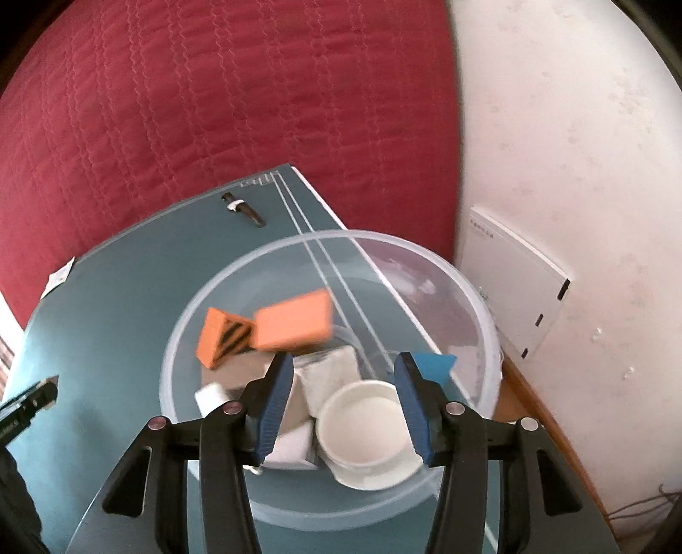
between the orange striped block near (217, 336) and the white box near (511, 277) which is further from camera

the white box

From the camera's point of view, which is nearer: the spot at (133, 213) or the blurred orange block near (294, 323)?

the blurred orange block near (294, 323)

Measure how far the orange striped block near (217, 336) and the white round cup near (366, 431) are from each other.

roughly 116 millimetres

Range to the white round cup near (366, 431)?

roughly 123 millimetres

